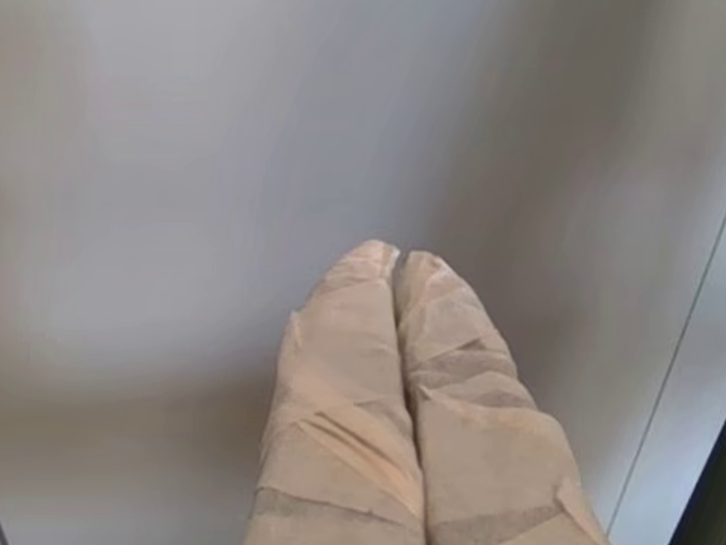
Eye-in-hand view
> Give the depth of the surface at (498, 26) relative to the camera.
45.0 cm.
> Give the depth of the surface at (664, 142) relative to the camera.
52.7 cm.
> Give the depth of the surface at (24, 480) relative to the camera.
55.9 cm.
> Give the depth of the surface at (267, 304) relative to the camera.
52.0 cm.
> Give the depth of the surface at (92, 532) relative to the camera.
61.2 cm.
